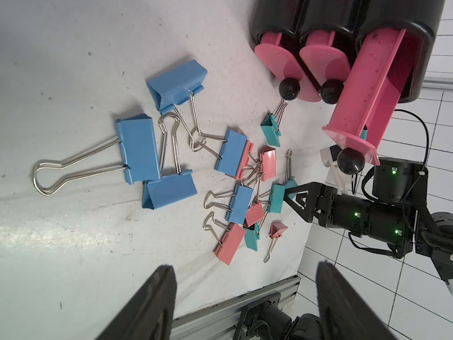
Input: Relative to the gripper, how far over to the left or right is the clip at pixel x=172, y=87?
A: 0.055 m left
B: 0.055 m right
Output: A
Input: Still short of the clip at pixel x=172, y=87 after the jaws advance 0.22 m straight ahead?
A: Yes
B: No
Output: B
Input: To point my fingers straight at the clip at pixel x=172, y=87, up or down in my image?
A: down
B: up
Output: B
